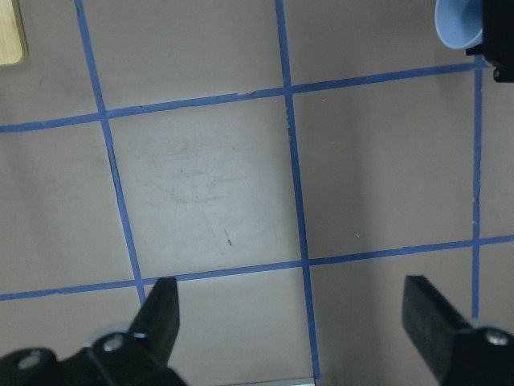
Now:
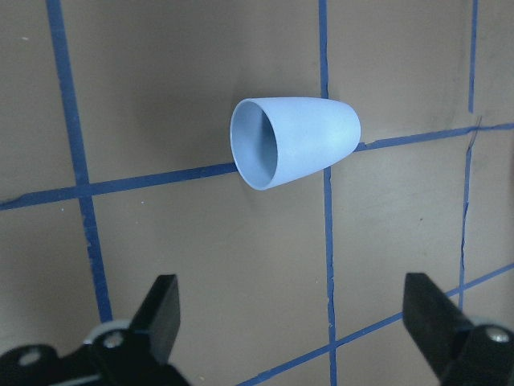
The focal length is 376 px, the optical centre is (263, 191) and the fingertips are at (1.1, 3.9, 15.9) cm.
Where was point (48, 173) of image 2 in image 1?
[267, 78]
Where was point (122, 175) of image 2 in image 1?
[313, 80]
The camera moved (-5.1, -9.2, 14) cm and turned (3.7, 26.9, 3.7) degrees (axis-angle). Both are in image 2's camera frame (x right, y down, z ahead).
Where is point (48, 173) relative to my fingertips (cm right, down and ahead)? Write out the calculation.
Match in image 1: (267, 78)
Lens distortion: small
Without the rotation = (267, 78) rotated by (-3.7, -26.9, -3.7) degrees = (71, 99)
Disparity in y = 99 - 173 = -74 px
Pixels from centre = 99 - 191 = -92 px
Depth = (focal length * move down - pixels from centre * move ahead) / disparity = (376 * (-9.2) - (-92) * 14) / (-74) = (-3459.2 - (-1288)) / (-74) = -2171.2 / (-74) = 29.3 cm
Right of the camera = (x - centre x) * depth / focal length = (48 - 263) * 29.3 / 376 = -16.8 cm
Down from the camera = (y - centre y) * depth / focal length = (173 - 191) * 29.3 / 376 = -1.4 cm
Offset = (right, down, depth) - fingertips = (-16.8, -1.4, 29.3) - (1.1, 3.9, 15.9) = (-17.9, -5.3, 13.4) cm
If I closed now, would that point be between the fingertips? no
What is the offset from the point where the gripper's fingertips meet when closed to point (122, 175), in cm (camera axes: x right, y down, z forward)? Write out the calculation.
Match in image 1: (313, 80)
Lens distortion: small
Without the rotation = (313, 80) rotated by (-3.7, -26.9, -3.7) degrees = (125, 104)
Disparity in y = 104 - 175 = -71 px
Pixels from centre = 104 - 191 = -87 px
Depth = (focal length * move down - pixels from centre * move ahead) / disparity = (376 * (-9.2) - (-87) * 14) / (-71) = (-3459.2 - (-1218)) / (-71) = -2241.2 / (-71) = 31.6 cm
Right of the camera = (x - centre x) * depth / focal length = (122 - 263) * 31.6 / 376 = -11.9 cm
Down from the camera = (y - centre y) * depth / focal length = (175 - 191) * 31.6 / 376 = -1.3 cm
Offset = (right, down, depth) - fingertips = (-11.9, -1.3, 31.6) - (1.1, 3.9, 15.9) = (-13.0, -5.2, 15.7) cm
If I closed now, would that point be between the fingertips? no
